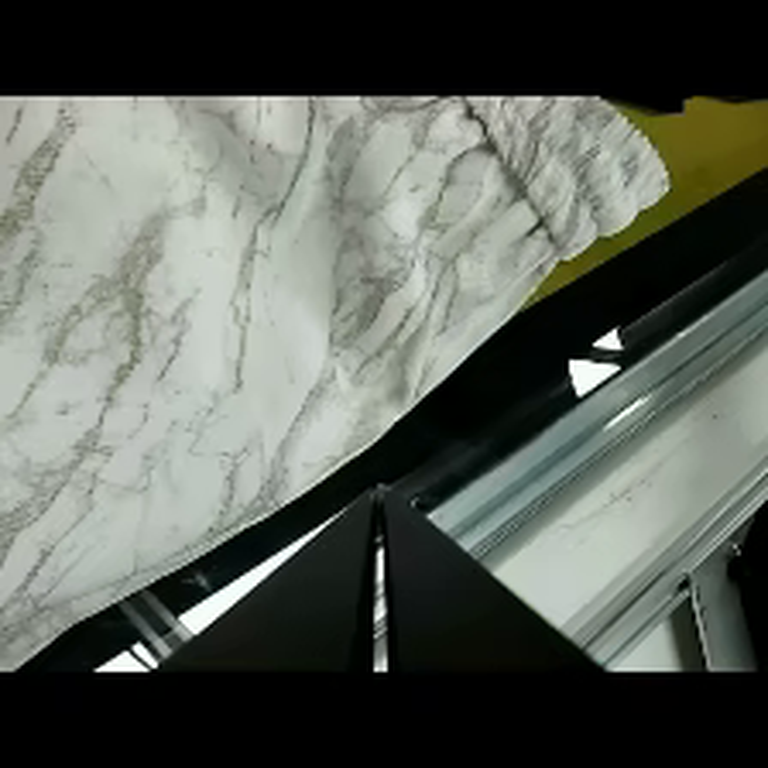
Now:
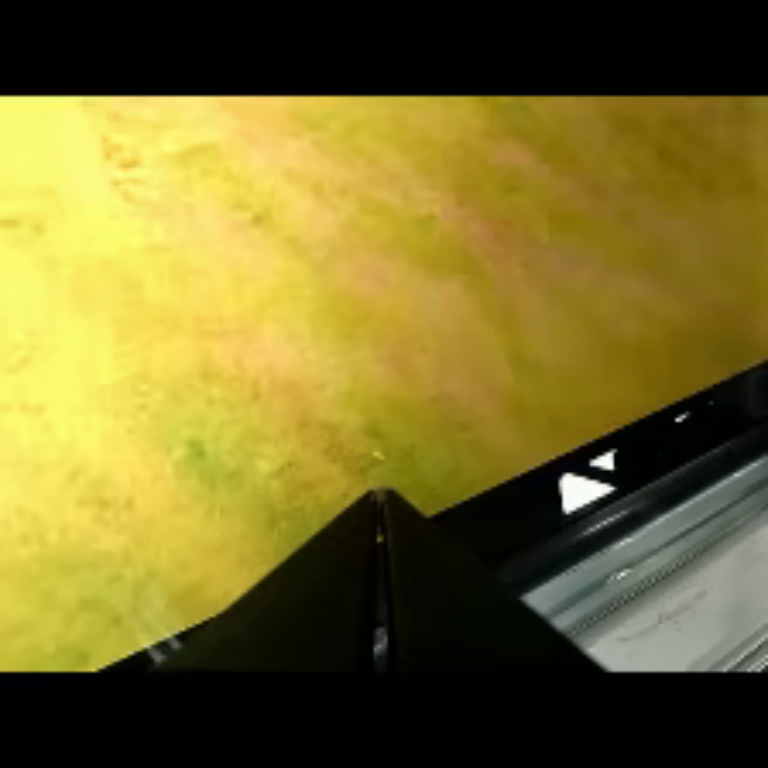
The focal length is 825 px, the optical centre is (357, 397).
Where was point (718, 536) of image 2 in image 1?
[671, 399]
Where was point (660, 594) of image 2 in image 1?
[610, 471]
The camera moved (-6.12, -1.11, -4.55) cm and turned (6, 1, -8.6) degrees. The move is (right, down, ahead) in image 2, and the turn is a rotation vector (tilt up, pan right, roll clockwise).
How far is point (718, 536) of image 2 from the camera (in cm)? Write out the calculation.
Match in image 1: (671, 399)
Lens distortion: small
Without the rotation = (671, 399) rotated by (-6, -1, 8.6) degrees = (647, 531)
Parallax in x = 647 - 718 = -71 px
Pixels from centre = 647 - 357 = 290 px
Depth = (focal length * move right - pixels from centre * move ahead) / parallax = (825 * (-6.12) - 290 * (-4.55)) / (-71) = (-5049 - (-1319.5)) / (-71) = -3729.5 / (-71) = 52.5 cm
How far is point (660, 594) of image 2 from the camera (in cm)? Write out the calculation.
Match in image 1: (610, 471)
Lens distortion: small
Without the rotation = (610, 471) rotated by (-6, -1, 8.6) degrees = (578, 595)
Parallax in x = 578 - 660 = -82 px
Pixels from centre = 578 - 357 = 221 px
Depth = (focal length * move right - pixels from centre * move ahead) / parallax = (825 * (-6.12) - 221 * (-4.55)) / (-82) = (-5049 - (-1005.55)) / (-82) = -4043.45 / (-82) = 49.3 cm
